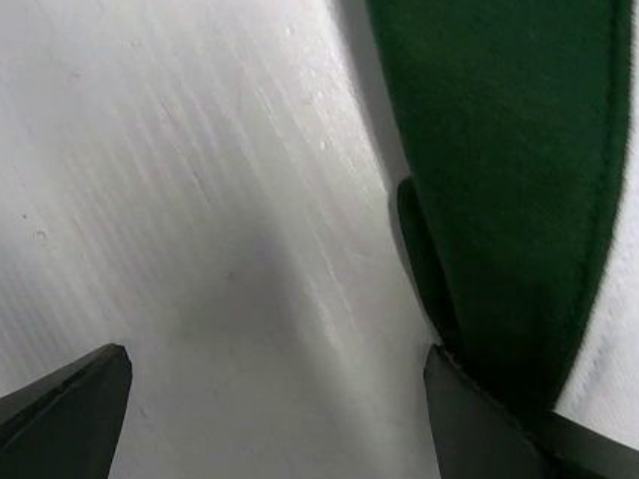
Tell me how far into the scene the point at x=376, y=309 sits, measured from the camera.
Answer:
~14.9 cm
At what distance from the camera does the point at x=177, y=439 appear?
Answer:
~15.6 cm
I'd like to know which is nearer the camera: the point at x=32, y=96 or the point at x=567, y=460.
Answer:
the point at x=567, y=460
Depth reading at the point at x=603, y=409?
Answer:
~14.0 cm
what's the real distance the point at x=567, y=460 to the point at x=177, y=439
Answer:
~11.1 cm
Please identify which of the point at x=279, y=253 and the point at x=448, y=35 is nearest the camera.
Answer:
the point at x=448, y=35
If I drew a straight line from the point at x=32, y=96 to the point at x=279, y=253, how long would it be?
Answer:
~7.2 cm
